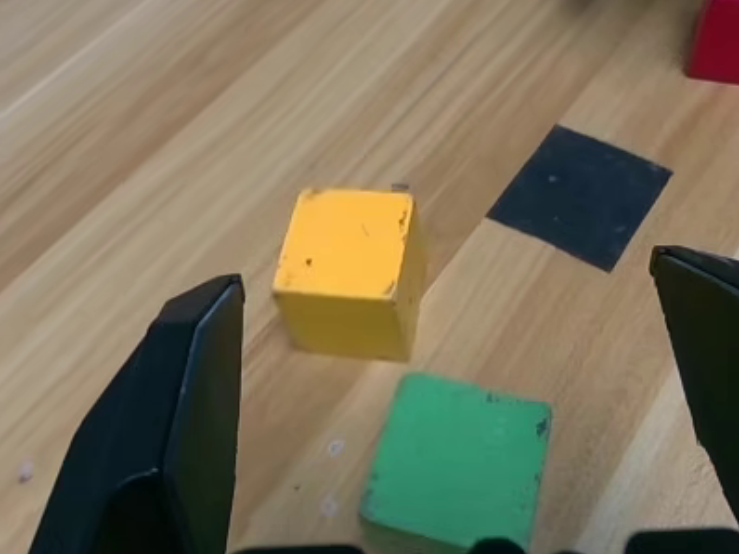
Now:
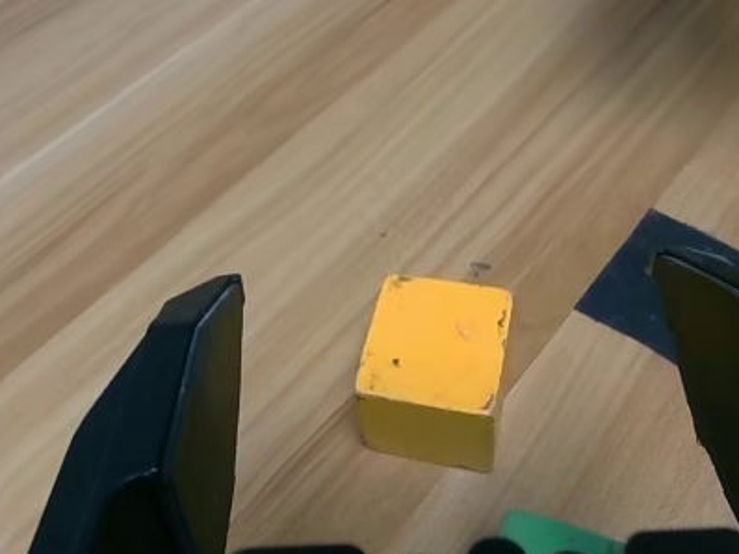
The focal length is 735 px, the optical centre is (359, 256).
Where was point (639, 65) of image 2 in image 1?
out of view
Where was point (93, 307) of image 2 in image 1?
[51, 251]
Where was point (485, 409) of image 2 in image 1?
[387, 294]
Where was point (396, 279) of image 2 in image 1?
[310, 193]
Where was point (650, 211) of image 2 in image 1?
[555, 126]
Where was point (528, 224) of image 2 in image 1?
[444, 147]
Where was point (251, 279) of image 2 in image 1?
[194, 215]
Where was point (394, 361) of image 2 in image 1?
[307, 261]
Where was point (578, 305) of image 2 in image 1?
[488, 214]
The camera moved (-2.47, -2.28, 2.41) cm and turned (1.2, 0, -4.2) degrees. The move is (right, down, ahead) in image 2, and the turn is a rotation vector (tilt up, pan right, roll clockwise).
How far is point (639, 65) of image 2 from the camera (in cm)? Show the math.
In image 1: out of view, so can't triangulate
Depth: about 30.9 cm
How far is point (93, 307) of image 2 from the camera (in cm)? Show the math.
In image 1: (51, 251)
Lens distortion: small
Corrected for the turn = (51, 251) rotated by (-1.2, 0, 4.2) degrees = (52, 244)
Shift in y = 244 - 307 = -63 px
Pixels from centre = 244 - 256 = -12 px
Depth = (focal length * move down - pixels from centre * move ahead) / shift = (735 * (-2.28) - (-12) * 2.41) / (-63) = (-1675.8 - (-28.92)) / (-63) = -1646.88 / (-63) = 26.1 cm
